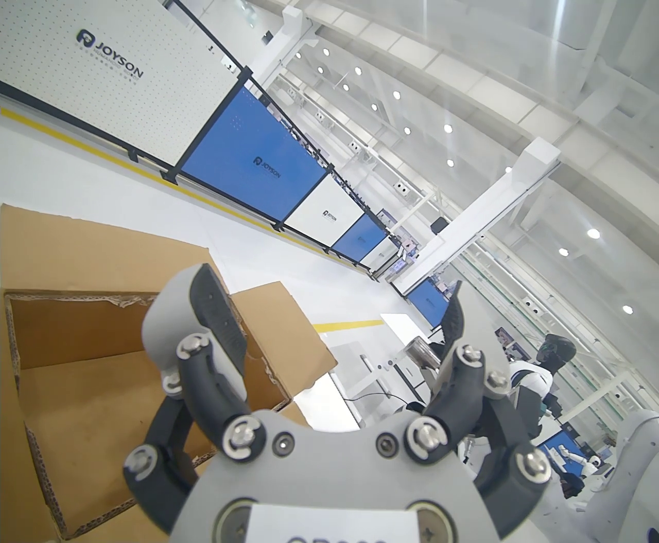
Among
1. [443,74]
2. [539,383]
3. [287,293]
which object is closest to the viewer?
[287,293]

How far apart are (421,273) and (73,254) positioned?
7.79 metres

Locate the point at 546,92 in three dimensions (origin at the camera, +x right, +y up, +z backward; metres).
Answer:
(5.482, 4.697, -5.866)

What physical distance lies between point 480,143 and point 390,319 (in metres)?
7.95

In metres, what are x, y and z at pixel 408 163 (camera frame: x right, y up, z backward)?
(2.513, 3.795, -8.503)

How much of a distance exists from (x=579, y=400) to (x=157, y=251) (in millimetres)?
10979

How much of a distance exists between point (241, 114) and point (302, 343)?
2397 millimetres

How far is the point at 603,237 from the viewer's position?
20.584 feet

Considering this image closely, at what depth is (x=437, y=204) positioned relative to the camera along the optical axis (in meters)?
8.19

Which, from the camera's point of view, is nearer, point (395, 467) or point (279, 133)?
point (395, 467)

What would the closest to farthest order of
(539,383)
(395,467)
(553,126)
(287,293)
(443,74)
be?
(395,467) < (287,293) < (539,383) < (553,126) < (443,74)

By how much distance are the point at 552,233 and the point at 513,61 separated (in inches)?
207.66

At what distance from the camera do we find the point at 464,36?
602.5cm

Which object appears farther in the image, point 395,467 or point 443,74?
point 443,74

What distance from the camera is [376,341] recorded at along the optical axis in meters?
3.48

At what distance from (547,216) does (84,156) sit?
33.411ft

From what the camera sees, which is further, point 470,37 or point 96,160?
point 470,37

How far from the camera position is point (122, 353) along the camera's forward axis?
0.40 m

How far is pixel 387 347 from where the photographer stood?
11.948ft

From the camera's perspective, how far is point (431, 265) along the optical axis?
7410mm

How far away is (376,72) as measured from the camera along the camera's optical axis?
7.66 meters

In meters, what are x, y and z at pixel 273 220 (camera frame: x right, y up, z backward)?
(-0.861, 0.703, -3.358)

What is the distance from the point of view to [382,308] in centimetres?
513.9
